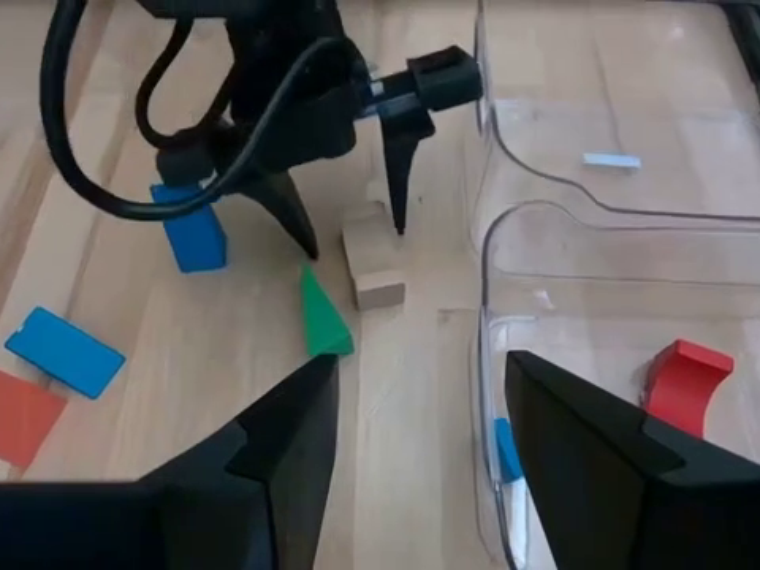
Which is closer to your fingertips, the green wedge seen at x=323, y=317 or the red arch seen at x=687, y=380?
Answer:
the green wedge
How far left/right must the TCP travel to sit in line with the wooden block seen at x=371, y=262?
Answer:
left by 1.1 cm
What is the separation between the fingertips and the blue block seen at x=190, y=235?
Answer:
24.7 cm
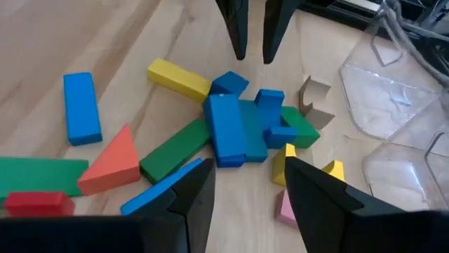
Which is closer to your fingertips, the orange wedge seen at x=112, y=161 or the yellow bar seen at x=178, y=77?
Answer:
the orange wedge
How far left/right must the TCP travel to sit in line with the blue block seen at x=225, y=130?
Answer:
left by 1.2 cm
